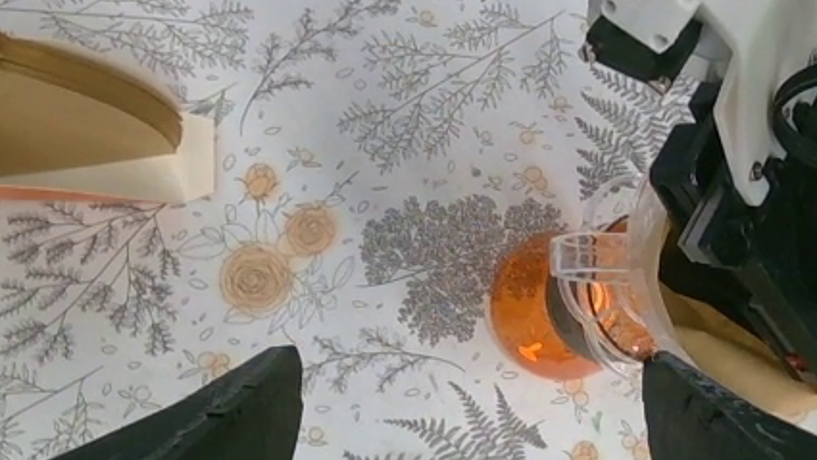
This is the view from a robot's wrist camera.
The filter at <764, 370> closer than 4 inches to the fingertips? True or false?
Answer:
false
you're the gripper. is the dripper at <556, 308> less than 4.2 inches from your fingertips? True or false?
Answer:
false
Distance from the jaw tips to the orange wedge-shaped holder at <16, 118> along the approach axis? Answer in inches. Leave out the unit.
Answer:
7.5
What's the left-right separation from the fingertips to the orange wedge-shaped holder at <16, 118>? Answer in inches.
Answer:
left by 8.3
